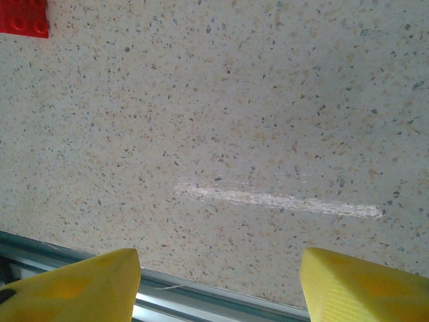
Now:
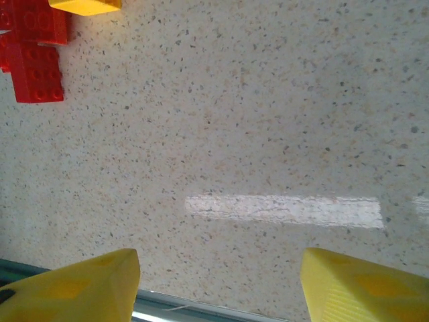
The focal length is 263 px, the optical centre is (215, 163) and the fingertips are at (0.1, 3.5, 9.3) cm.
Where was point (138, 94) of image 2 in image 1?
[142, 33]
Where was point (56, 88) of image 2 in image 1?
[40, 20]
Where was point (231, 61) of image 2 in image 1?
out of view
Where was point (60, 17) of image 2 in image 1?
out of view
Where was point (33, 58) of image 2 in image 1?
out of view
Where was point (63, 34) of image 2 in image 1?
out of view
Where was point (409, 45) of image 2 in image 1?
out of view
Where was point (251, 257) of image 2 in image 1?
[262, 235]
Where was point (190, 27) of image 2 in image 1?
out of view
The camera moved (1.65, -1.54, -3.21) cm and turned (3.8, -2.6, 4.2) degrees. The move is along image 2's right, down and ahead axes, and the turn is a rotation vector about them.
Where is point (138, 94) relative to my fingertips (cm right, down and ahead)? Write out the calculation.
In image 1: (142, 33)
Lens distortion: small
Corrected for the turn = (142, 33) rotated by (-3.8, 2.6, -4.2) degrees = (148, 60)
Shift in y = 60 - 94 = -34 px
Pixels from centre = 60 - 163 = -103 px
Depth = (focal length · move down - pixels from centre · move ahead) / shift = (263 · (-1.54) - (-103) · (-3.21)) / (-34) = (-405.02 - 330.63) / (-34) = -735.65 / (-34) = 21.6 cm
Right of the camera = (x - centre x) · depth / focal length = (138 - 215) · 21.6 / 263 = -6.3 cm
Down from the camera = (y - centre y) · depth / focal length = (94 - 163) · 21.6 / 263 = -5.7 cm
Offset = (right, down, depth) - fingertips = (-6.3, -5.7, 21.6) - (0.1, 3.5, 9.3) = (-6.4, -9.2, 12.3) cm
Between the fingers? no
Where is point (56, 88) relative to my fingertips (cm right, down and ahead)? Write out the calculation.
In image 1: (40, 20)
Lens distortion: small
Corrected for the turn = (40, 20) rotated by (-3.8, 2.6, -4.2) degrees = (53, 57)
Shift in y = 57 - 88 = -31 px
Pixels from centre = 57 - 163 = -106 px
Depth = (focal length · move down - pixels from centre · move ahead) / shift = (263 · (-1.54) - (-106) · (-3.21)) / (-31) = (-405.02 - 340.26) / (-31) = -745.28 / (-31) = 24.0 cm
Right of the camera ≈ -14.7 cm
Down from the camera ≈ -7.0 cm
Offset = (right, down, depth) - fingertips = (-14.7, -7.0, 24.0) - (0.1, 3.5, 9.3) = (-14.8, -10.5, 14.7) cm
Between the fingers? no
